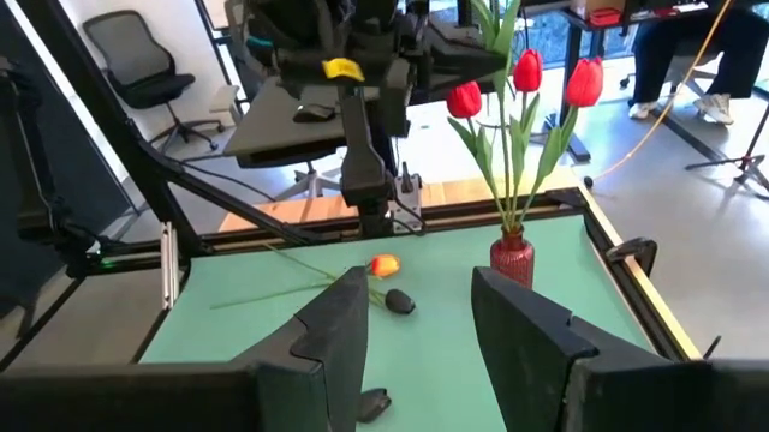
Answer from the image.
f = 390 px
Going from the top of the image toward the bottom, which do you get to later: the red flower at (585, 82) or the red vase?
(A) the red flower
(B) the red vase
B
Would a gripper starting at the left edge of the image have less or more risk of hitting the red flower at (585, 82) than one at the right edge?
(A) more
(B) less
B
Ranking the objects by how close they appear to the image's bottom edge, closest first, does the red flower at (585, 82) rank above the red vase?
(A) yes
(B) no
B
